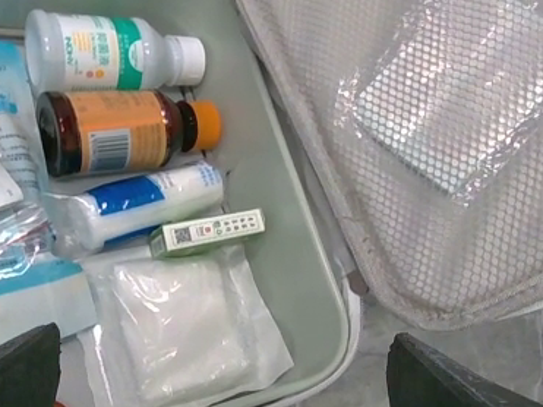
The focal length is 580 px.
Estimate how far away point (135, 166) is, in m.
0.316
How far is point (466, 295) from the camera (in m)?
0.257
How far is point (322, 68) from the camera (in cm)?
29.1
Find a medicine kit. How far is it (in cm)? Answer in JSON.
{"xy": [470, 126], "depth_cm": 26.2}
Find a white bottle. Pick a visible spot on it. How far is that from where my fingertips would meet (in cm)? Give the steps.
Where the fingertips would meet: pixel (222, 344), depth ≈ 14.9 cm
White bottle: pixel (76, 53), depth ≈ 30.2 cm
Forward = object depth - fingertip depth = 30.2 - 14.9 = 15.3 cm
Right of the fingertips ≈ -8.3 cm
Down from the fingertips ≈ -13.6 cm
Distance = √(forward² + right² + down²) = √(15.3² + (-8.3)² + (-13.6)²) = 22.1 cm
